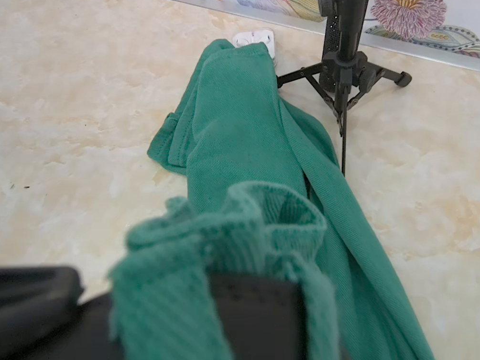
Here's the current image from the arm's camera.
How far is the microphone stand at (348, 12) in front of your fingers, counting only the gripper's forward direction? ~8.3 inches
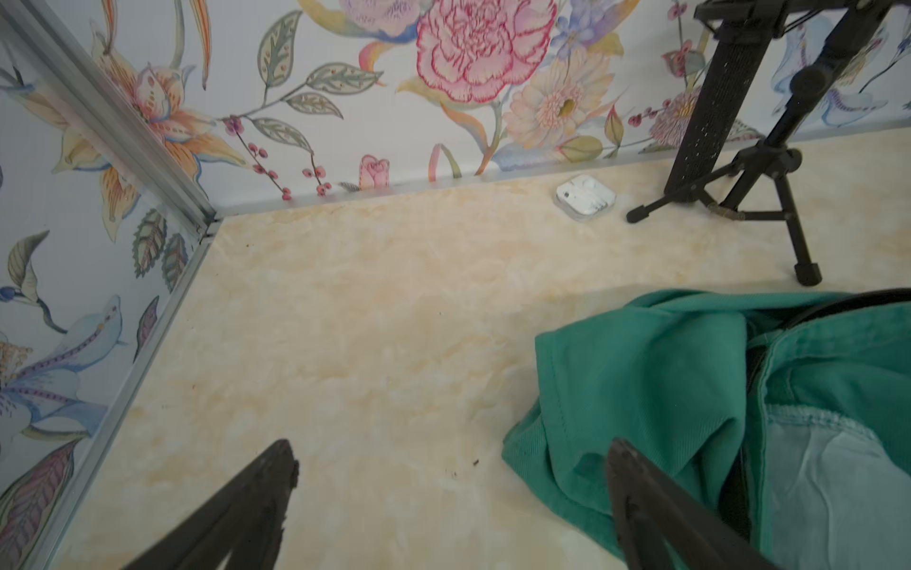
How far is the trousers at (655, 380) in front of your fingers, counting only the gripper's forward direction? ~4.5 inches
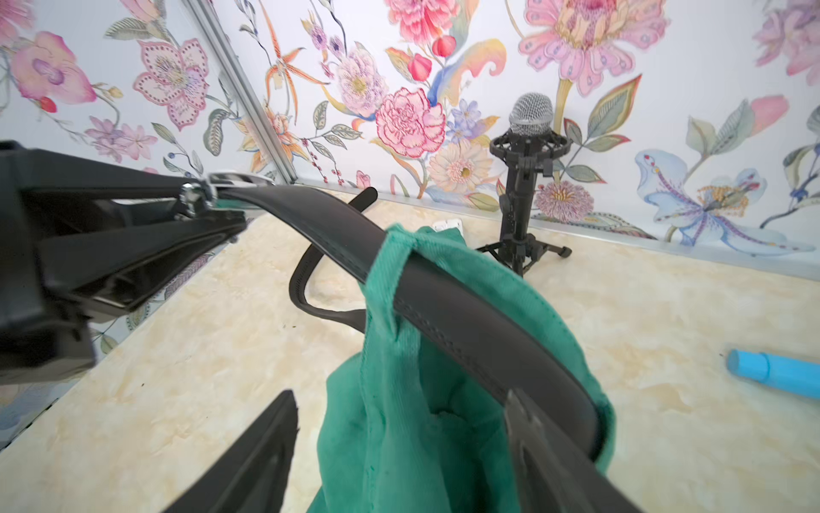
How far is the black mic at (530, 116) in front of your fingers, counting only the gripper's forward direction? ~12.2 inches
